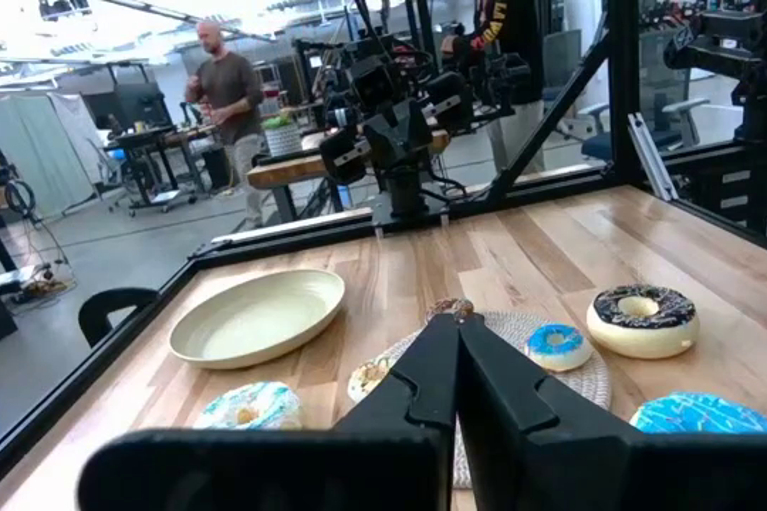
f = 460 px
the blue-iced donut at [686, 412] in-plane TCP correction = Right: 15.3 centimetres; down: 12.8 centimetres
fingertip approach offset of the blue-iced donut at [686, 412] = 13.4 centimetres
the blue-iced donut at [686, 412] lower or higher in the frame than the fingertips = Lower
